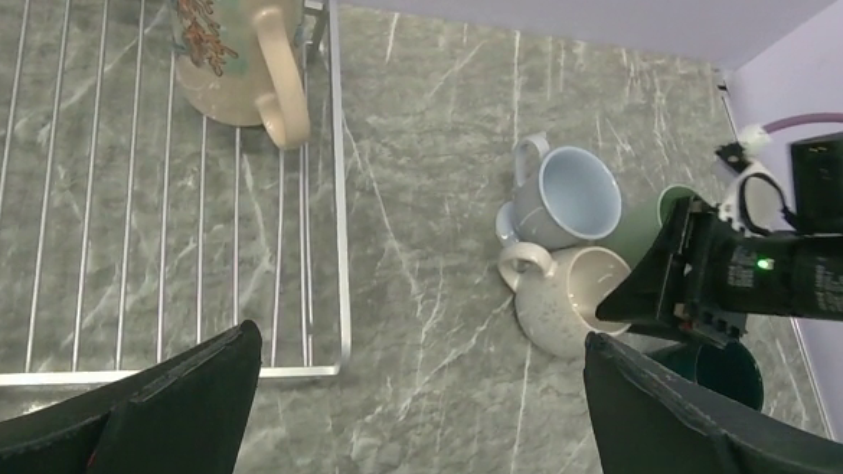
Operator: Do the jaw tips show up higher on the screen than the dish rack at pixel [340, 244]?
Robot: No
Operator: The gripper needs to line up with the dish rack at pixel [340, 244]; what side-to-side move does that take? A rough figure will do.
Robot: Left: 0.08 metres
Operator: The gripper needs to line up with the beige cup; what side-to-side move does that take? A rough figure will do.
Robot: Left: 0.12 metres
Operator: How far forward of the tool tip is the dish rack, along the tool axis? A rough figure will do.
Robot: 0.23 metres
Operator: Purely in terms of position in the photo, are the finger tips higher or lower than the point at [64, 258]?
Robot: Lower
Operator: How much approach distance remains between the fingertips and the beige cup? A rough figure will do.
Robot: 0.24 metres
